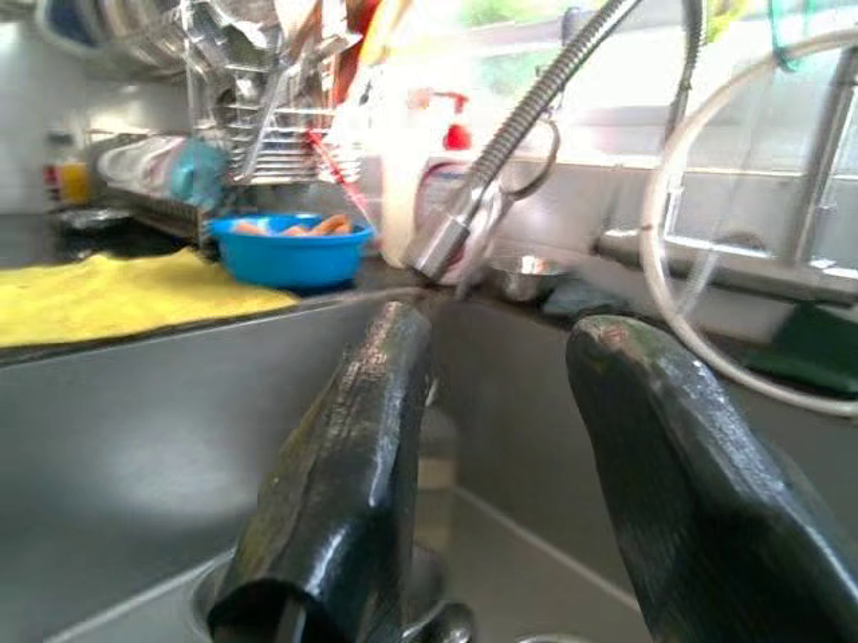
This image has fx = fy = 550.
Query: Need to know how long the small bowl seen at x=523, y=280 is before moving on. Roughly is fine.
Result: 0.07 meters
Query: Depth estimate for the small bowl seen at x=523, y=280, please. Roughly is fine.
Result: 0.54 meters
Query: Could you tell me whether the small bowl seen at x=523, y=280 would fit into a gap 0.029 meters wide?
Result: no
